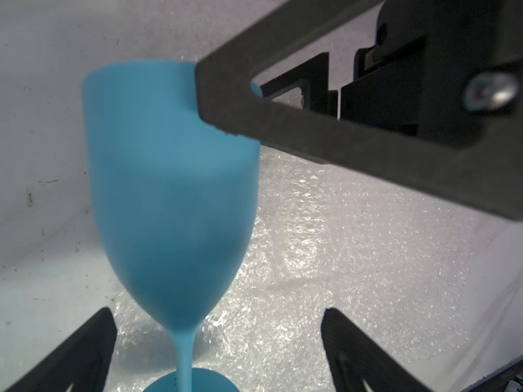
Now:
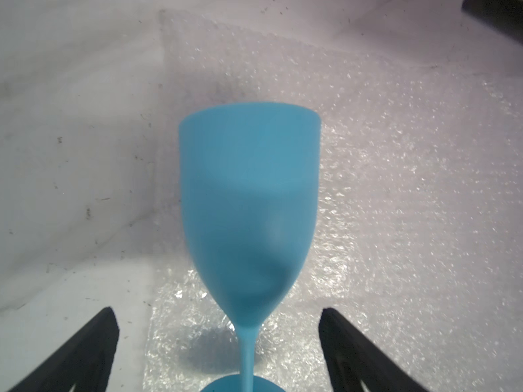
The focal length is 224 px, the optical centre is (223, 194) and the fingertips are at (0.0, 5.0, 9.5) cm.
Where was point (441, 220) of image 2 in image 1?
[399, 201]
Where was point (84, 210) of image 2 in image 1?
[24, 195]
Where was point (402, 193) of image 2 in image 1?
[369, 176]
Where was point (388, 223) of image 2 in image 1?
[355, 205]
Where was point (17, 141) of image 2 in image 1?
out of view
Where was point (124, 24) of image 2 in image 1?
out of view
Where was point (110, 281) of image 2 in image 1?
[64, 278]
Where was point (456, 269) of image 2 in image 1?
[407, 246]
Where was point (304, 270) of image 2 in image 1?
[275, 255]
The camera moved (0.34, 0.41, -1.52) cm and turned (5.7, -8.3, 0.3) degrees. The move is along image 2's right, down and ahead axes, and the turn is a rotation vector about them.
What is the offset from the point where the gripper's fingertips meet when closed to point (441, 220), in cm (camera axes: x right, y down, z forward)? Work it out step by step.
In image 1: (399, 201)
Lens distortion: small
Without the rotation = (399, 201) rotated by (-5.7, 8.3, -0.3) degrees = (461, 225)
Parallax in x = 461 − 441 = 20 px
Pixels from centre = 461 − 223 = 238 px
Depth = (focal length × move right − pixels from centre × move ahead) / parallax = (224 × 0.34 − 238 × (-1.52)) / 20 = (76.16 − (-361.76)) / 20 = 437.92 / 20 = 21.9 cm
Right of the camera ≈ 21.4 cm
Down from the camera ≈ 2.4 cm
From the fingertips = (right, down, depth) − fingertips = (21.4, 2.4, 21.9) − (0.0, 5.0, 9.5) = (21.4, -2.6, 12.4) cm
Would the fingertips close on that exact spot? no
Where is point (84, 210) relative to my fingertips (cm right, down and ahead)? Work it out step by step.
In image 1: (24, 195)
Lens distortion: small
Without the rotation = (24, 195) rotated by (-5.7, 8.3, -0.3) degrees = (75, 217)
Parallax in x = 75 − 84 = -9 px, too small to triangulate
Estimated depth ≈ 15.9 cm
Right of the camera = (x − centre x) × depth / focal length = (84 − 223) × 15.9 / 224 = -9.9 cm
Down from the camera = (y − centre y) × depth / focal length = (210 − 194) × 15.9 / 224 = 1.1 cm
From the fingertips = (right, down, depth) − fingertips = (-9.9, 1.1, 15.9) − (0.0, 5.0, 9.5) = (-9.9, -3.9, 6.4) cm
Would the fingertips close on that exact spot? no
